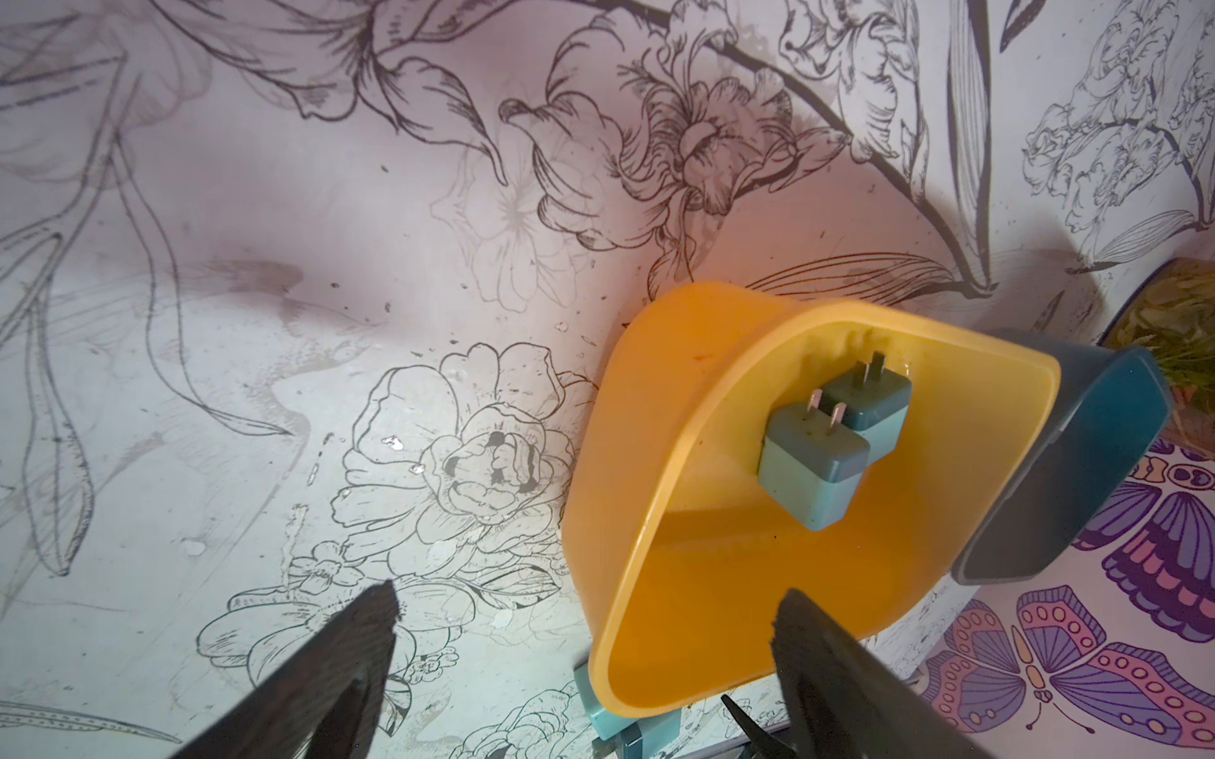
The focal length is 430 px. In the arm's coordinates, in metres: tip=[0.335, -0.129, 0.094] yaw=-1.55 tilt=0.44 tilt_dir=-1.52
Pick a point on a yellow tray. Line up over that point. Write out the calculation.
Yellow tray: at (685, 551)
Where the gripper would land: (494, 422)
Offset right in the image ~ 0.093 m
Offset up in the image ~ -0.098 m
Image right, in the arm's axes = (cos(yaw), sin(yaw)) = (cos(-1.55), sin(-1.55)) = (0.021, -1.000)
Image up, in the arm's axes = (-sin(yaw), cos(yaw)) = (1.000, 0.021)
Move = offset right * image right + offset up * image up = 0.093 * (0.021, -1.000) + (-0.098) * (1.000, 0.021) = (-0.096, -0.095) m
New position = tip + move = (0.335, -0.129) + (-0.096, -0.095) = (0.239, -0.224) m
Distance to move = sqrt((-0.096)**2 + (-0.095)**2) = 0.135 m
Lined up before moving (within 0.02 m)? 0.135 >= 0.02, so no
